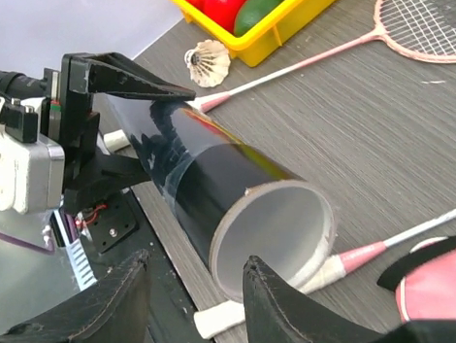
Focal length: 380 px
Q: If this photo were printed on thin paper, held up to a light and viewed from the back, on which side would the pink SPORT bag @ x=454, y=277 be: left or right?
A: left
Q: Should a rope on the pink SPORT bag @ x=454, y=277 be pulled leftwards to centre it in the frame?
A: yes
